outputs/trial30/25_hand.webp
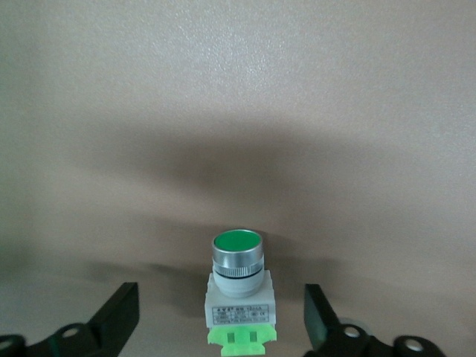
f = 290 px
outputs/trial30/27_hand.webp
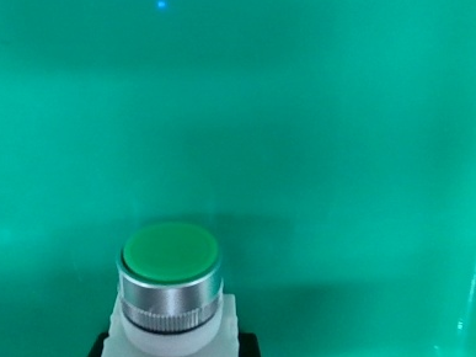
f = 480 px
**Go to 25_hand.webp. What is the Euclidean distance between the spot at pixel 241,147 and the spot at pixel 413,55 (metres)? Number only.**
0.096

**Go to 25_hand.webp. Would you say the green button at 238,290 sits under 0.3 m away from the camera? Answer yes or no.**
yes

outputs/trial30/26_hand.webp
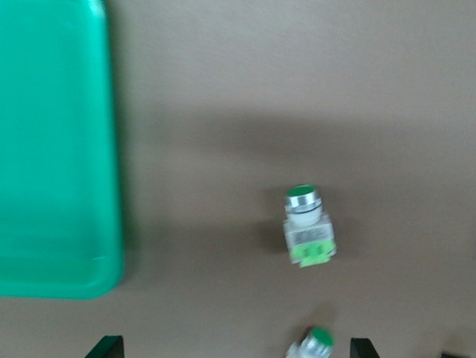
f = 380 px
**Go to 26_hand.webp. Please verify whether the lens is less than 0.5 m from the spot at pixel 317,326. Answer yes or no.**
yes

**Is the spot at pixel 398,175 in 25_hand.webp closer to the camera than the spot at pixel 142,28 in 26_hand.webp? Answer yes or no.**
yes

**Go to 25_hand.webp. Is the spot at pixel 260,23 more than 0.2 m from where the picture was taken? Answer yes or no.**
no

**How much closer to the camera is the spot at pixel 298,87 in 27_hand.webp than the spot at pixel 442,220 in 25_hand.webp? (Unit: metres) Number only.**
0.041

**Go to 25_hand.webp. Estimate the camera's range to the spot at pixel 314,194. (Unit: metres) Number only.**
0.161

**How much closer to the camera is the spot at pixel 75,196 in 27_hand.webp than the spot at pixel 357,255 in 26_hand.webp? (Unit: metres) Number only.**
0.215

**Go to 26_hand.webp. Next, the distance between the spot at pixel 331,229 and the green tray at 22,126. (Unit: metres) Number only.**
0.270

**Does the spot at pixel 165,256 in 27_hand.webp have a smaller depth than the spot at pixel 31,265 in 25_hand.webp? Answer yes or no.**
yes

